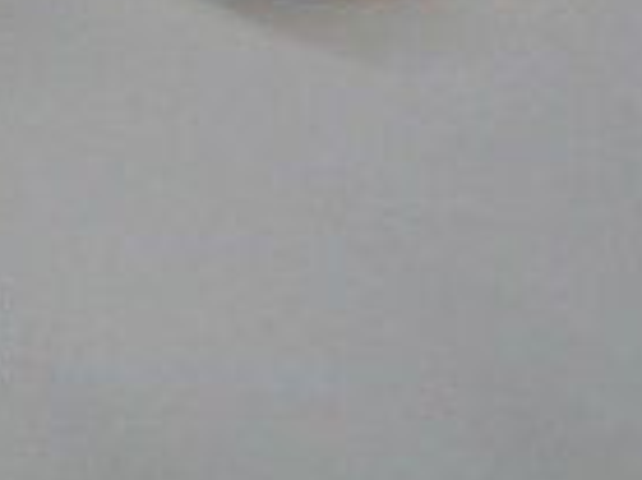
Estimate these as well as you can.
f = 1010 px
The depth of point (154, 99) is 30.7 cm.
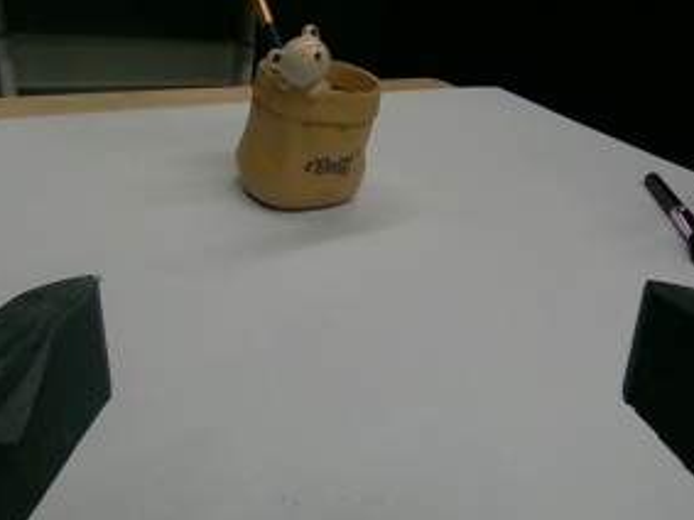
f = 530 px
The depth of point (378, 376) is 23.3 cm.
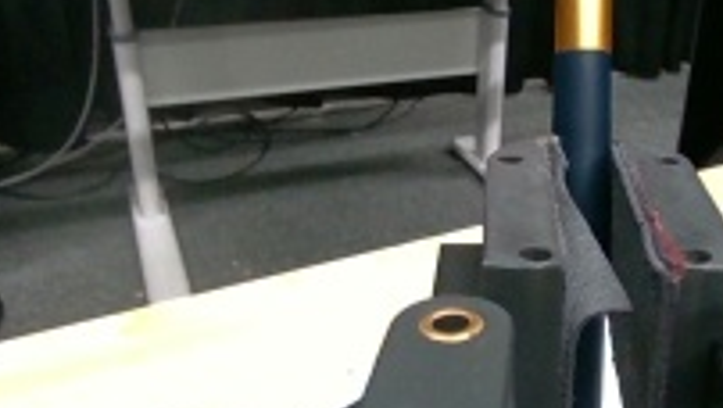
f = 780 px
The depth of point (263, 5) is 173.7 cm.
